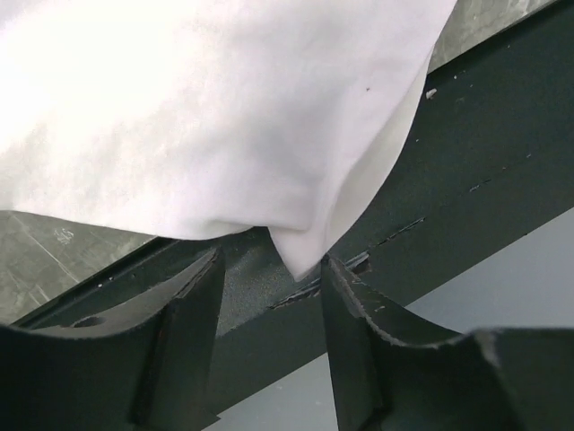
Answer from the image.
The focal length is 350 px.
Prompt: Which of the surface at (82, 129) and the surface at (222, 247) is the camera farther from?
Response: The surface at (222, 247)

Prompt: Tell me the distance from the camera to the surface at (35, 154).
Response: 5.5 in

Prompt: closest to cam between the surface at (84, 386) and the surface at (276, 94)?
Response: The surface at (84, 386)

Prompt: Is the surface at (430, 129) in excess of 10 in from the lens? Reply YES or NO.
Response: NO

